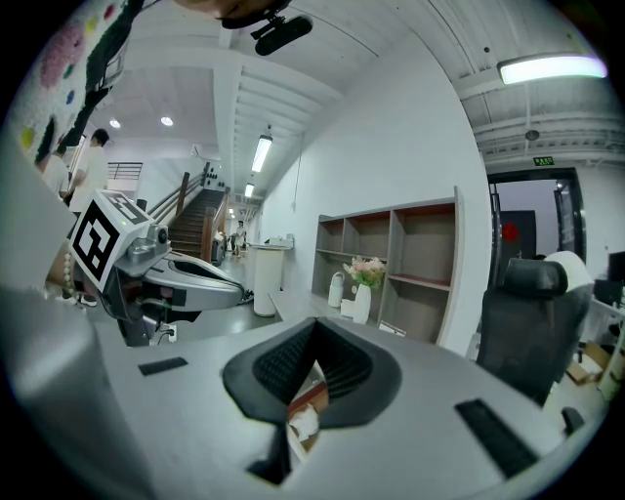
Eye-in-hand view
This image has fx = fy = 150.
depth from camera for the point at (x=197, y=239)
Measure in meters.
3.074 m
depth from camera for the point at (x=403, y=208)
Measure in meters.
0.519 m
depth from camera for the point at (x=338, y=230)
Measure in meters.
1.055 m
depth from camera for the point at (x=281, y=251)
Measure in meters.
1.533 m
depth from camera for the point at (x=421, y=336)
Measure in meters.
0.485 m
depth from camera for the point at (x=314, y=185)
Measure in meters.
1.482 m
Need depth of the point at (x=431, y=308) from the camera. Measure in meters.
0.478 m
